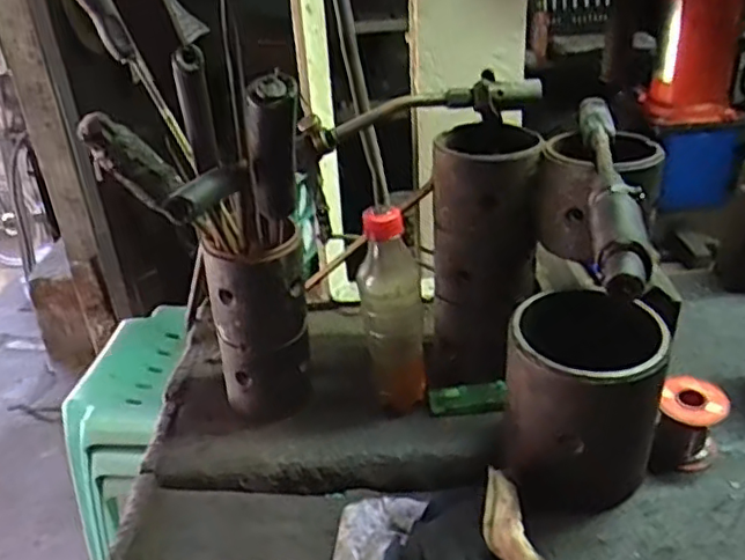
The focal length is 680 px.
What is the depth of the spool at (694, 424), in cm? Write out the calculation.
Edge pixels: (700, 378), (683, 471)
Physical span ≈ 7.4 cm
Span in the image = √((700 - 683)² + (471 - 378)²) = 95 px
Depth = focal length · physical span / span in the image = 680 · 7.4 / 95 = 53.0 cm
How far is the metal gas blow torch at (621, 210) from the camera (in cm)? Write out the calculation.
Edge pixels: (590, 96), (633, 299)
Physical span ≈ 13.8 cm
Span in the image = √((633 - 590)² + (299 - 96)²) = 208 px
Depth = focal length · physical span / span in the image = 680 · 13.8 / 208 = 45.1 cm
